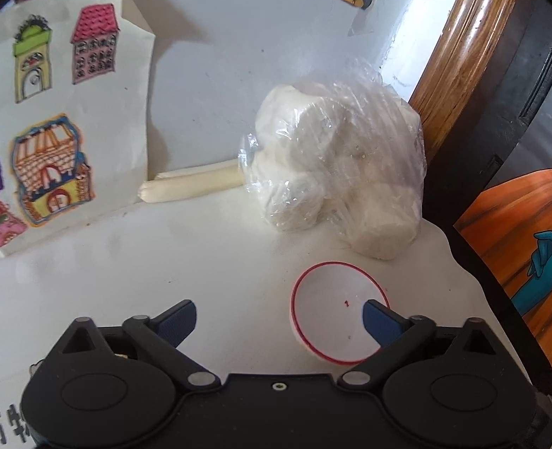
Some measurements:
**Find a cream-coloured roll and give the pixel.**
x=195, y=182

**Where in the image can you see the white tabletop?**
x=170, y=264

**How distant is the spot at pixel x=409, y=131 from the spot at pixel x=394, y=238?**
~11.3 cm

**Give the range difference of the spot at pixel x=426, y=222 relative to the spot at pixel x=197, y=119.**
~10.4 cm

